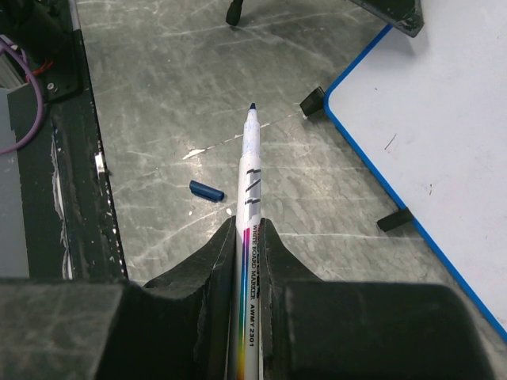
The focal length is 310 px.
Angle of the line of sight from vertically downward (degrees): 19 deg
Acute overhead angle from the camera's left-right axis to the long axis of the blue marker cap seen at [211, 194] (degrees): 23 deg
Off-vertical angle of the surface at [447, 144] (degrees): 51 deg
